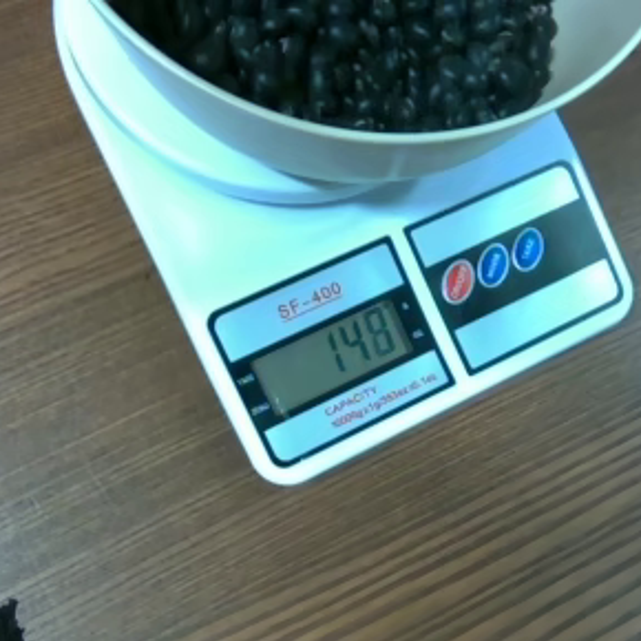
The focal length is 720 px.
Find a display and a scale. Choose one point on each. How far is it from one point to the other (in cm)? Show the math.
Display: at (352, 345), depth ~ 24.0 cm
Scale: at (370, 299), depth ~ 24.2 cm
Difference across the image ~ 1.7 cm
Depth difference = 24.2 - 24.0 = 0.2 cm
Distance = sqrt(difference across the image**2 + depth difference**2) = sqrt(1.7**2 + 0.2**2) = 1.7 cm
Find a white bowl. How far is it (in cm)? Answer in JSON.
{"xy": [312, 151], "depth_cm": 17.4}
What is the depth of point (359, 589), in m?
0.251
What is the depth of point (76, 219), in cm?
24.9
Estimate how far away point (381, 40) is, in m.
0.215
